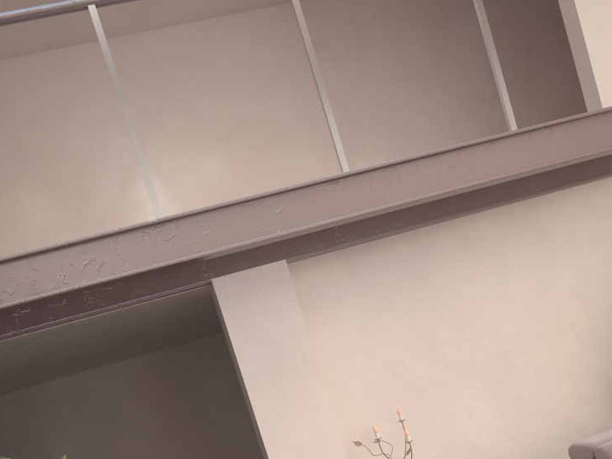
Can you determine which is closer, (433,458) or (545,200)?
(433,458)

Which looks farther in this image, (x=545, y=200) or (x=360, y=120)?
(x=360, y=120)

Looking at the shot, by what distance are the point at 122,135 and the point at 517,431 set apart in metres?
3.73

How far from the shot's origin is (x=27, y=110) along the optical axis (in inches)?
243

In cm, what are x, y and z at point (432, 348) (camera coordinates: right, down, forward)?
(71, 65, 427)

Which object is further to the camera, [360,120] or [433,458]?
[360,120]

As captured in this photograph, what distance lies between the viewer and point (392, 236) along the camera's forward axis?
440 cm

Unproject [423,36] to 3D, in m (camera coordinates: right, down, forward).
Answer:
(0.97, -1.51, 6.75)

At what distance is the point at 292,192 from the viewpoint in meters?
3.64

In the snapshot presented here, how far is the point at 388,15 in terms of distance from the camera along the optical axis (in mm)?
6744

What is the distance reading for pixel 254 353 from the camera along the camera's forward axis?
396cm

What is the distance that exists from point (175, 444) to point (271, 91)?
293 cm

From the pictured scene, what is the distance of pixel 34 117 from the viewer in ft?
20.2

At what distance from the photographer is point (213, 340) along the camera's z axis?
256 inches

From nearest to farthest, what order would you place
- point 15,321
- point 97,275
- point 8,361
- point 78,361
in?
1. point 97,275
2. point 15,321
3. point 8,361
4. point 78,361

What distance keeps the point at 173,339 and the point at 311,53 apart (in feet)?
9.56

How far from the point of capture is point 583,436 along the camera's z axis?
426 centimetres

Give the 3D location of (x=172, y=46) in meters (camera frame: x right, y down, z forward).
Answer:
(-0.99, -1.31, 6.44)

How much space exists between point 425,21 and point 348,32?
652mm

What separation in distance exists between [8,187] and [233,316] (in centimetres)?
278

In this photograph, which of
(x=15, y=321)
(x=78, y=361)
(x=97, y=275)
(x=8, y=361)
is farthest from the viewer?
(x=78, y=361)

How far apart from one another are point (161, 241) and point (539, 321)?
2.23 meters

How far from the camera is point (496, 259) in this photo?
175 inches
